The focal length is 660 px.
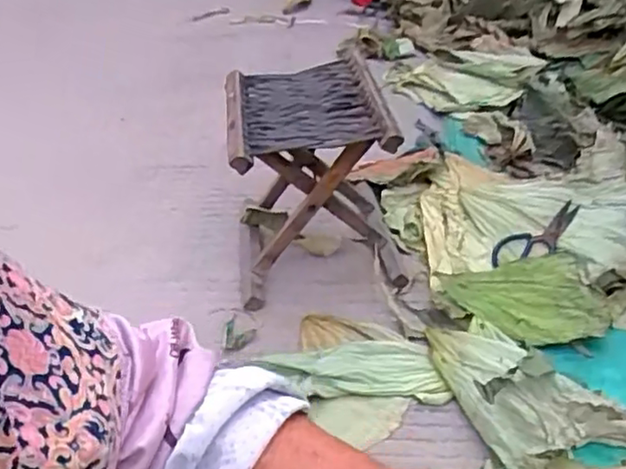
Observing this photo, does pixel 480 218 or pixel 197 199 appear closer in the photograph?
pixel 480 218

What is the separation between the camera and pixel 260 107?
3.522 ft

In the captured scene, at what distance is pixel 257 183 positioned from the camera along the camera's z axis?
1.379 meters

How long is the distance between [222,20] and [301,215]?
64.27 inches

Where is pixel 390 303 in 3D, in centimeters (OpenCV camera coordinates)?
(12.8, 11.4, 109.0)

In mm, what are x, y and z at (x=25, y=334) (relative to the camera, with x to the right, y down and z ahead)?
(-101, 35, 229)

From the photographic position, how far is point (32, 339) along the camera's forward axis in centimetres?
23.1

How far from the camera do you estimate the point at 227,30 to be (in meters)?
2.392

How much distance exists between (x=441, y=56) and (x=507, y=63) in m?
0.208

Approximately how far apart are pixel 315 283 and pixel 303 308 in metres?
0.053

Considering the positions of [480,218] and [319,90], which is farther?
[480,218]

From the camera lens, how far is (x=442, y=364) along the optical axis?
3.089 ft

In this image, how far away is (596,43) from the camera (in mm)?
1809

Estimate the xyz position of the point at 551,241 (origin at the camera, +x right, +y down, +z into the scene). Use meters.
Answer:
(0.403, 0.014, 1.134)

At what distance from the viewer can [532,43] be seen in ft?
6.189

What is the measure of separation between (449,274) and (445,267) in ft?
0.198

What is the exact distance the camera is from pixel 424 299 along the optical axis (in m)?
1.089

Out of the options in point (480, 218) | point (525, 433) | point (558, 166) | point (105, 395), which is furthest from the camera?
point (558, 166)

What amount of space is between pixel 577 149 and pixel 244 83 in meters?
0.688

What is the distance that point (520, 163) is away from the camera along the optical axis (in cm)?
141.1

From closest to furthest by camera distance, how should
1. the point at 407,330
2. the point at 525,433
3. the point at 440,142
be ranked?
1. the point at 525,433
2. the point at 407,330
3. the point at 440,142

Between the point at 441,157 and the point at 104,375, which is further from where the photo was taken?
the point at 441,157

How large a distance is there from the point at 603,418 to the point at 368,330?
35.2cm
